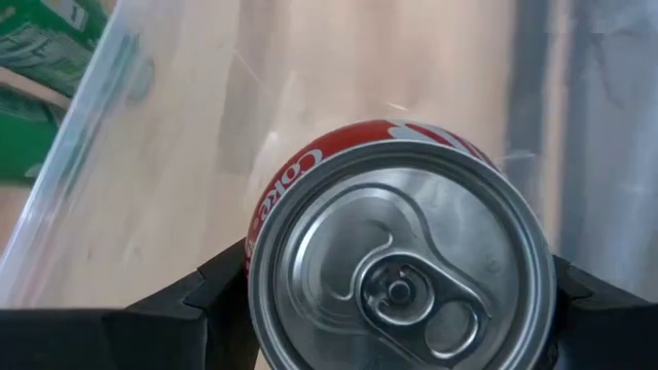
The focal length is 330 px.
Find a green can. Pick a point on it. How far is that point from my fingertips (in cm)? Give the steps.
Where the fingertips would meet: at (365, 242), depth ≈ 10.9 cm
Green can: at (31, 118), depth ≈ 20.6 cm
Forward = object depth - fingertip depth = 20.6 - 10.9 = 9.7 cm
Right of the fingertips ≈ -20.0 cm
Down from the fingertips ≈ -6.1 cm
Total distance = √(forward² + right² + down²) = √(9.7² + (-20.0)² + (-6.1)²) = 23.0 cm
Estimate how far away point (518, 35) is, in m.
0.274
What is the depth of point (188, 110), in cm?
26.0
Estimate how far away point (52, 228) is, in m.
0.246
